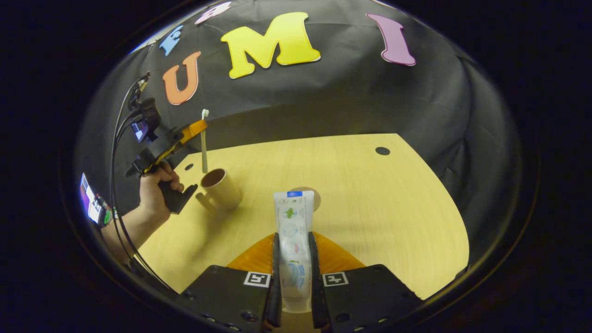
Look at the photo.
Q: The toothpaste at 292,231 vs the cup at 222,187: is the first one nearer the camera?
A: yes
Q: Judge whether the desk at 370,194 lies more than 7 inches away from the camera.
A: yes
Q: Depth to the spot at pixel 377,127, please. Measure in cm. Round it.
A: I'd estimate 51 centimetres.
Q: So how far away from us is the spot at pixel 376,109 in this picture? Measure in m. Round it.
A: Depth: 0.45 metres.
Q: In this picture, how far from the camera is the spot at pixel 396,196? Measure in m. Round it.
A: It's about 0.29 metres away.
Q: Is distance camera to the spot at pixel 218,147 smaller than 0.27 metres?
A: no
